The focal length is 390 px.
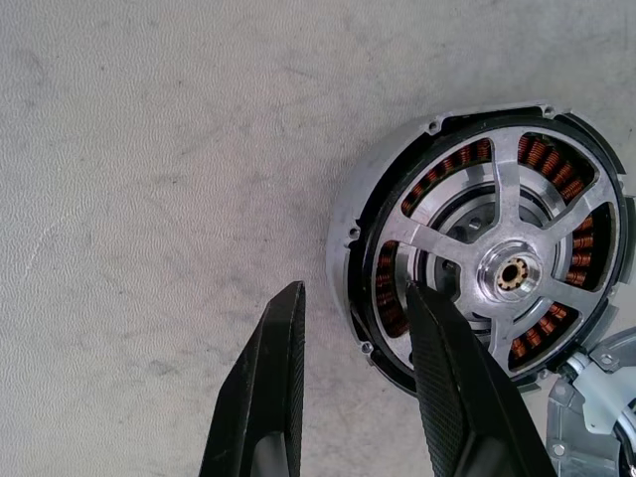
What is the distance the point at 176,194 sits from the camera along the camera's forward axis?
4.94 inches

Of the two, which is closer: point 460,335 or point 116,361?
point 460,335

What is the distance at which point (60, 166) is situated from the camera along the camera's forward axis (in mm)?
117

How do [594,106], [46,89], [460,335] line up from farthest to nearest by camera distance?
[594,106] → [46,89] → [460,335]

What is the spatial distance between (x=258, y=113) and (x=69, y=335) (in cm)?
9.6

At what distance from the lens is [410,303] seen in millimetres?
94

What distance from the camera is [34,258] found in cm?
12.1

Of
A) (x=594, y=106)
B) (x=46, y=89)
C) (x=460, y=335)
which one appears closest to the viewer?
(x=460, y=335)

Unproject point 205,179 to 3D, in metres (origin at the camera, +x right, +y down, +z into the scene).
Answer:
(-0.035, -0.018, 0.126)

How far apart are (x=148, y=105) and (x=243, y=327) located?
7.9 cm

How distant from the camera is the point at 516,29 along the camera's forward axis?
0.134 m

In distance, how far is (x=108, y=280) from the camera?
127 millimetres

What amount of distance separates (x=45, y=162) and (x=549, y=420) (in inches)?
7.09

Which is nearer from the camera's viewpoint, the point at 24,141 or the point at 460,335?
the point at 460,335

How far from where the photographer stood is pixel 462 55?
0.434 ft

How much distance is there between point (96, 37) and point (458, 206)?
0.115 m

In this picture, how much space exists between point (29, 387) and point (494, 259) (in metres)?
0.153

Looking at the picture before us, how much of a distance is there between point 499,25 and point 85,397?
190 millimetres

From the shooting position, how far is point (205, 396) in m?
0.143

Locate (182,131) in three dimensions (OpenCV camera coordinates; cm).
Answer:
(-4.1, -3.2, 12.2)

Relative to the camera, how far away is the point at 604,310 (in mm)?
125

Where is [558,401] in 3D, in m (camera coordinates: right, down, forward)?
(0.081, 0.055, 0.128)

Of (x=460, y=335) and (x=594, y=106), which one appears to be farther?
(x=594, y=106)
